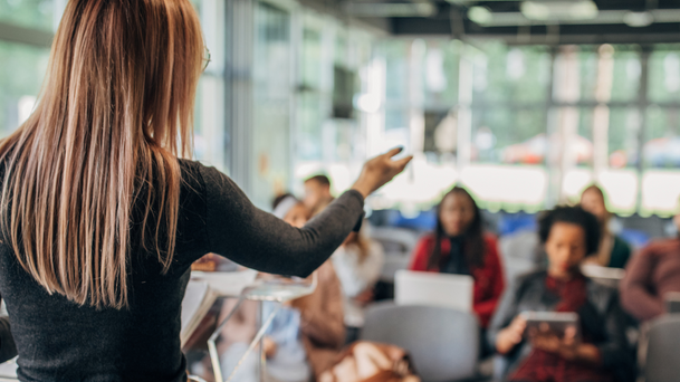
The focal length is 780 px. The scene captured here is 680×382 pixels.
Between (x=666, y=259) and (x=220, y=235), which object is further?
(x=666, y=259)

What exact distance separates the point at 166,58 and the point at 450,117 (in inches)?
378

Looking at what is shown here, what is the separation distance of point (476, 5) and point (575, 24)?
8.22ft

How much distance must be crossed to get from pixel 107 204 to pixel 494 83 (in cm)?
1290

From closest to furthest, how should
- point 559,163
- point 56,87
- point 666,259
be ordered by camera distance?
point 56,87 → point 666,259 → point 559,163

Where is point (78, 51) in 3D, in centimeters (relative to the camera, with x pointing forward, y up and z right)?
(112, 19, -36)

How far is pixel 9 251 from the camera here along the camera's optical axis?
1124 mm

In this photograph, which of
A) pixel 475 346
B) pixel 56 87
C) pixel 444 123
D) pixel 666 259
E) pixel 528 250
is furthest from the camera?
pixel 444 123

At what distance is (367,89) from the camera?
13450 mm

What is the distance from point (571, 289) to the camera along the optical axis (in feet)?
11.1

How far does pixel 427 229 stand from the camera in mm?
9373

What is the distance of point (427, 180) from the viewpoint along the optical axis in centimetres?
1403

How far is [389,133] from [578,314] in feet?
35.4

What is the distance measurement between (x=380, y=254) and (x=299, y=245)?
372 centimetres

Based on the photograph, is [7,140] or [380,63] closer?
[7,140]

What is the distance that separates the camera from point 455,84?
13736mm

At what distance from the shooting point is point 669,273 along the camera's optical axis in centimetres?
423

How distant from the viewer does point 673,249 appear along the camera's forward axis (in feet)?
14.1

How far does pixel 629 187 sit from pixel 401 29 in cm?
471

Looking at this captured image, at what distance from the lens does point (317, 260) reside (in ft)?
4.20

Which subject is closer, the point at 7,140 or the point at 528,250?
the point at 7,140

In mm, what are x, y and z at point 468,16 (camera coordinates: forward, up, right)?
(12356, 2756, 2031)

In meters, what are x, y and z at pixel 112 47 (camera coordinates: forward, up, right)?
(1.11, 0.20, -0.31)
